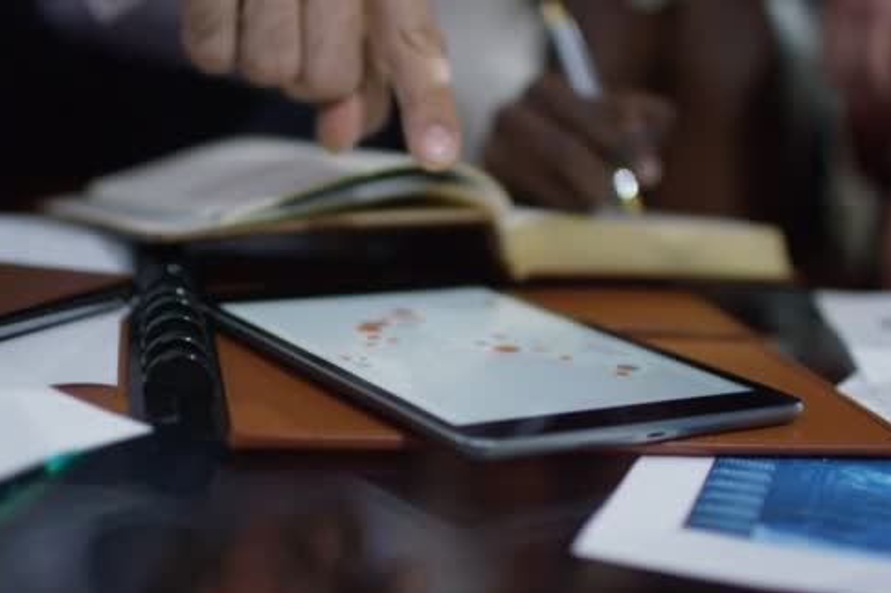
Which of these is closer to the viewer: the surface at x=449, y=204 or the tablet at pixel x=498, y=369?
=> tablet at pixel x=498, y=369
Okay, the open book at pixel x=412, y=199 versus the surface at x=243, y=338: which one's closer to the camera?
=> surface at x=243, y=338
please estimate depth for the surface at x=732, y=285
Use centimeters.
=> 69.3
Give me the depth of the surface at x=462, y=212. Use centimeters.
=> 61.7
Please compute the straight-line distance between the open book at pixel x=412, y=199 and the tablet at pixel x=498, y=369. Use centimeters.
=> 17.9
